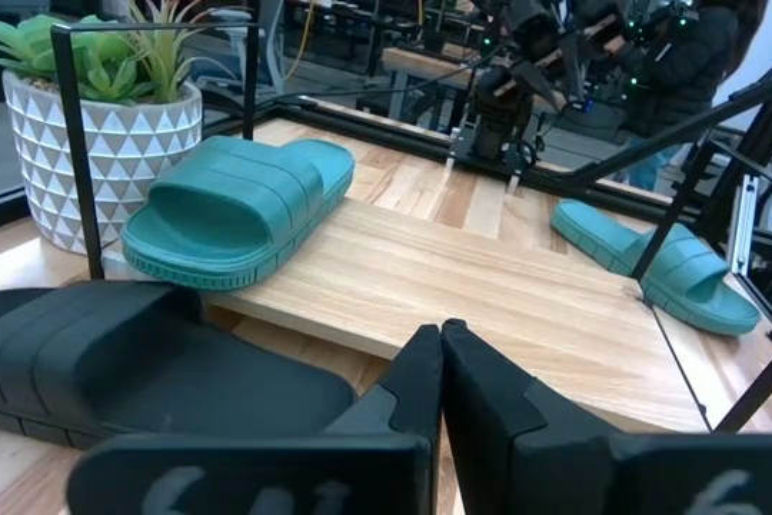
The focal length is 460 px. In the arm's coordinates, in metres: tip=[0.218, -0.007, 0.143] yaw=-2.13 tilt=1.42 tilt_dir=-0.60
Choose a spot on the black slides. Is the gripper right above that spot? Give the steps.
Black slides: pixel (119, 365)
Spot straight below the gripper: below the image
Offset right in the image ≈ -0.126 m
Offset up in the image ≈ 0.094 m
Image right, in the arm's axes = (cos(yaw), sin(yaw)) = (cos(-2.13), sin(-2.13)) = (-0.531, -0.848)
Image up, in the arm's axes = (-sin(yaw), cos(yaw)) = (0.848, -0.531)
Move = offset right × image right + offset up × image up = -0.126 × (-0.531, -0.848) + 0.094 × (0.848, -0.531) = (0.147, 0.057) m
Goal = tip + move = (0.218, -0.007) + (0.147, 0.057) = (0.365, 0.050) m
Length of the move = √(0.147² + 0.057²) = 0.158 m
Lined up (within 0.02 m)? 0.158 ≥ 0.02, so no
